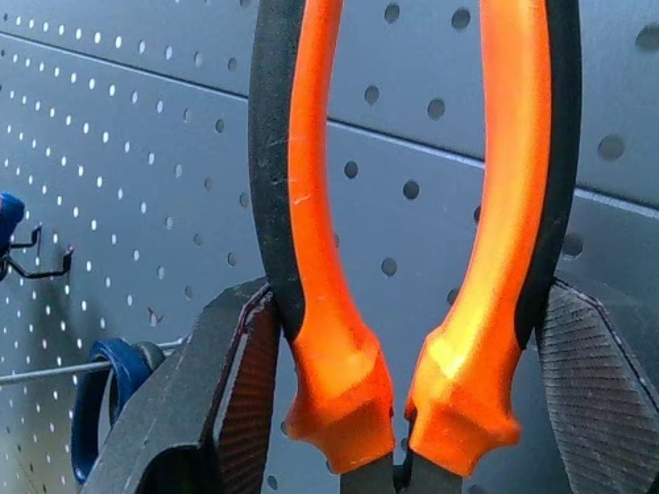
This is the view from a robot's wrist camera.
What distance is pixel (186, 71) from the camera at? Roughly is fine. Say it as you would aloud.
twenty-two centimetres

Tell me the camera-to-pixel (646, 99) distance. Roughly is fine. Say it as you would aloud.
eleven centimetres

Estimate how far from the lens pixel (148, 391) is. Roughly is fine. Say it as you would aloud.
seven centimetres

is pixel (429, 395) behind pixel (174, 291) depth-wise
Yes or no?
no

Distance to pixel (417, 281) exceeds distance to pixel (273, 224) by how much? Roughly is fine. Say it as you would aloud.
seven centimetres

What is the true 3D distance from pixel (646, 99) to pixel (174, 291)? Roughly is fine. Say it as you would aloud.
nineteen centimetres

